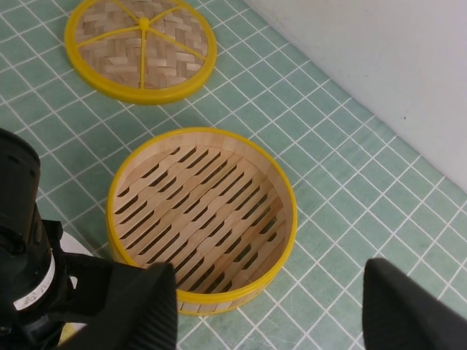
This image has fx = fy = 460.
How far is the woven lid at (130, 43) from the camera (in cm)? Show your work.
Real span ~ 22.5 cm
Edge pixels: (66, 30), (214, 60)
Span in the image = sqrt((214 - 66)**2 + (60 - 30)**2) = 151 px
Distance = focal length * real span / span in the image = 460 * 22.5 / 151 = 68.5 cm
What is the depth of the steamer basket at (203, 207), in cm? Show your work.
Real span ~ 22.3 cm
Edge pixels: (129, 156), (275, 274)
Span in the image = sqrt((275 - 129)**2 + (274 - 156)**2) = 188 px
Distance = focal length * real span / span in the image = 460 * 22.3 / 188 = 54.6 cm
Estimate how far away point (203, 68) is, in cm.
71.0
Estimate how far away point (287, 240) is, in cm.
54.4
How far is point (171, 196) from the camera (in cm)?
58.3
